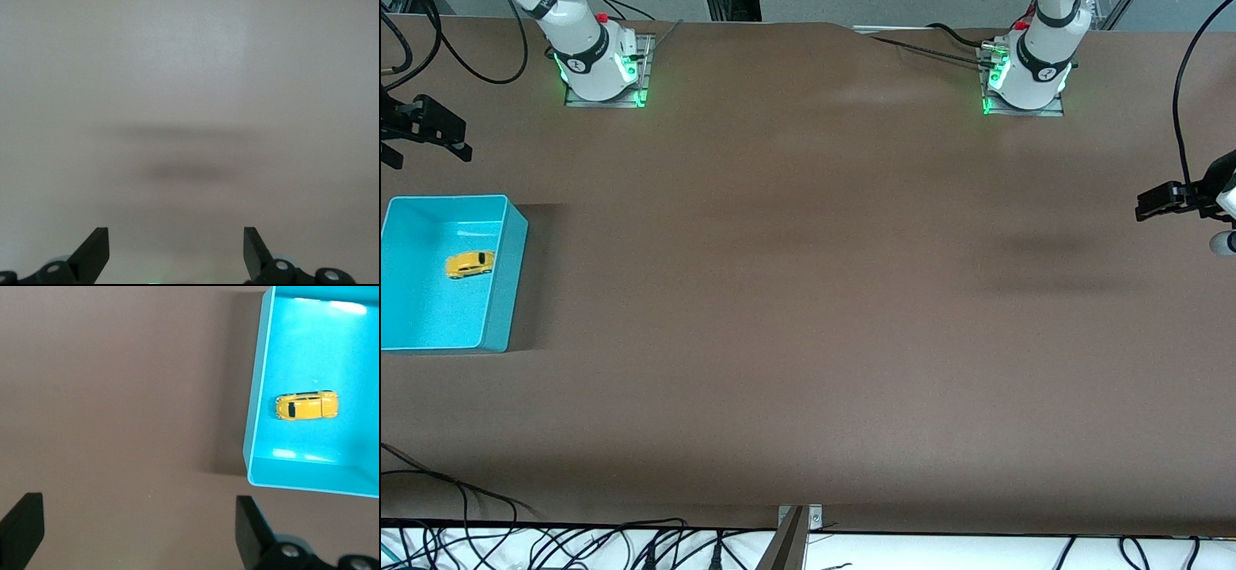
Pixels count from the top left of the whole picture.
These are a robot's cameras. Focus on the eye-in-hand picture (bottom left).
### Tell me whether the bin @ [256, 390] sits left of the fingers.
No.

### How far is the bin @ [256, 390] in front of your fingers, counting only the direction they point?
Roughly 36.4 centimetres.

